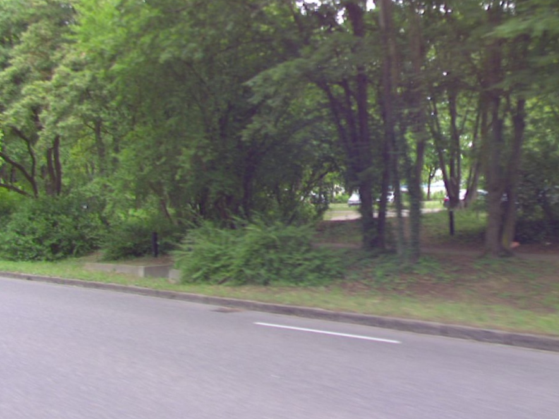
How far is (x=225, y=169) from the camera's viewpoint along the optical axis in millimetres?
17216

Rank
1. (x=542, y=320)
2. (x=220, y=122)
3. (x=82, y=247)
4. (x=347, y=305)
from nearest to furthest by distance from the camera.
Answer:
(x=542, y=320)
(x=347, y=305)
(x=220, y=122)
(x=82, y=247)

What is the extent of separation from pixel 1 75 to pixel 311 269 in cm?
1588

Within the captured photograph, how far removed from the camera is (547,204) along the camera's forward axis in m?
18.3

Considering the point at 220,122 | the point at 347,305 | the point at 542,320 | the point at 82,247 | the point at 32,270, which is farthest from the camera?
the point at 82,247

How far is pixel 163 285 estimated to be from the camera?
15.2 meters

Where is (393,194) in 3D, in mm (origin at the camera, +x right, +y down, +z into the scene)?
(2797, -369, 15217)

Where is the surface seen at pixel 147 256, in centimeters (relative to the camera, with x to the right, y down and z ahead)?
(-426, 150, 2139)

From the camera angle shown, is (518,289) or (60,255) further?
(60,255)

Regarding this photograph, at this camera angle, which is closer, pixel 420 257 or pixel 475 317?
pixel 475 317

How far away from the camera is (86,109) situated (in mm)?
17162

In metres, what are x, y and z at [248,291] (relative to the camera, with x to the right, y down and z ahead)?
(-0.63, 1.69, 13.59)

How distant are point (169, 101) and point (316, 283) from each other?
5591 millimetres

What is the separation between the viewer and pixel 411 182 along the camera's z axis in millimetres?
13017

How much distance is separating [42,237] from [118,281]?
7570 millimetres

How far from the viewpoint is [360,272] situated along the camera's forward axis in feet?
46.0

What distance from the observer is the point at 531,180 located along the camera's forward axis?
17.5 metres

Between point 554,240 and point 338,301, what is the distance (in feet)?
31.2

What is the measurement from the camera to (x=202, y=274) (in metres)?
14.7

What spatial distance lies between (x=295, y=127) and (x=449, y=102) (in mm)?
5143

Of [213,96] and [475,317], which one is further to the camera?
[213,96]

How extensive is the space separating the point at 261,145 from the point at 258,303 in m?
8.27

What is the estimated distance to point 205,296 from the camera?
1299cm
